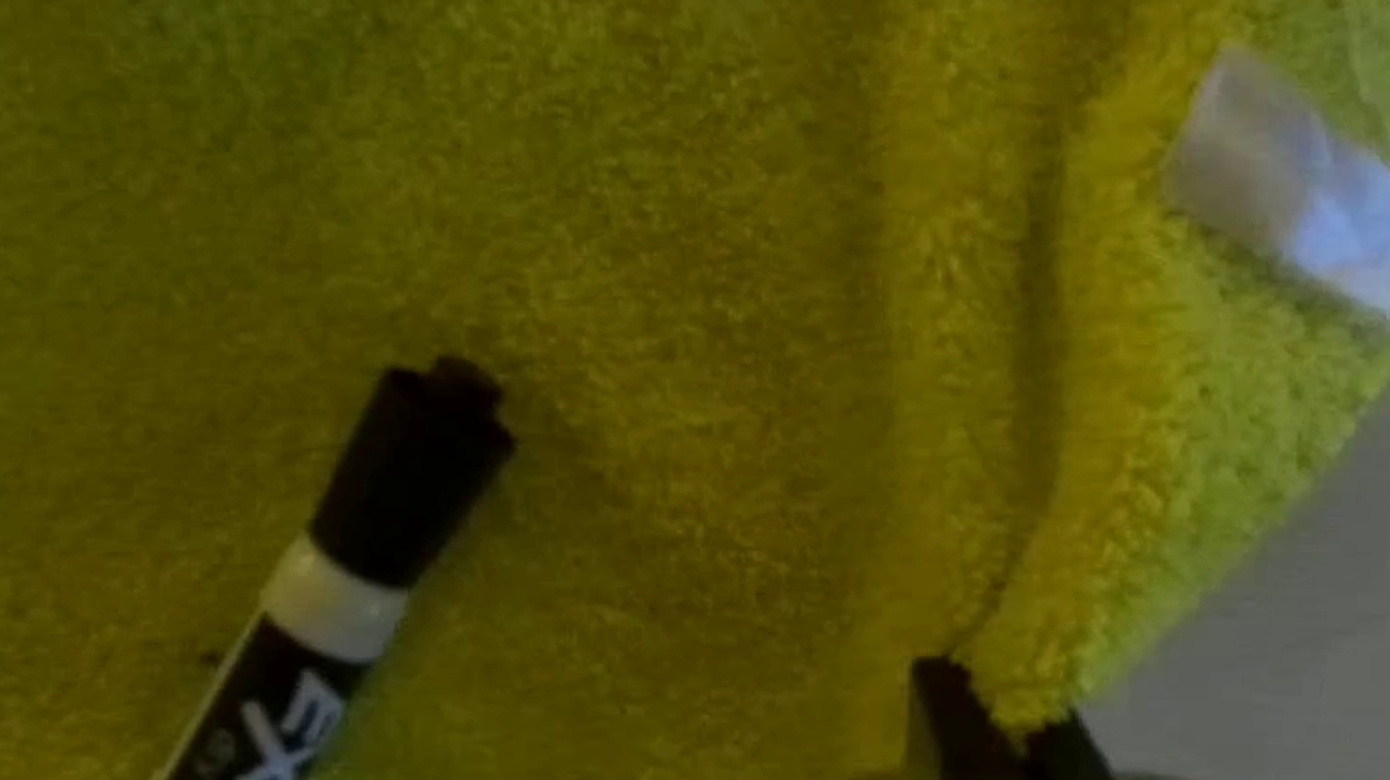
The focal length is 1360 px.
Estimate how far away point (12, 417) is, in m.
0.17
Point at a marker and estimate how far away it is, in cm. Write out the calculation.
Position in the image: (234, 775)
Edge pixels: (198, 718), (304, 779)
Span in the image = sqrt((304 - 198)^2 + (779 - 718)^2) = 122 px
Physical span: about 1.5 cm
Depth = focal length * physical span / span in the image = 1360 * 1.5 / 122 = 16.7 cm
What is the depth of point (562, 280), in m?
0.17
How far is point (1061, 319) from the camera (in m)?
0.15
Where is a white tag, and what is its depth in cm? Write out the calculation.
Position in the image: (1301, 191)
Edge pixels: (1259, 257), (1344, 135)
Span in the image = sqrt((1344 - 1259)^2 + (257 - 135)^2) = 149 px
Physical span: about 1.6 cm
Depth = focal length * physical span / span in the image = 1360 * 1.6 / 149 = 14.6 cm
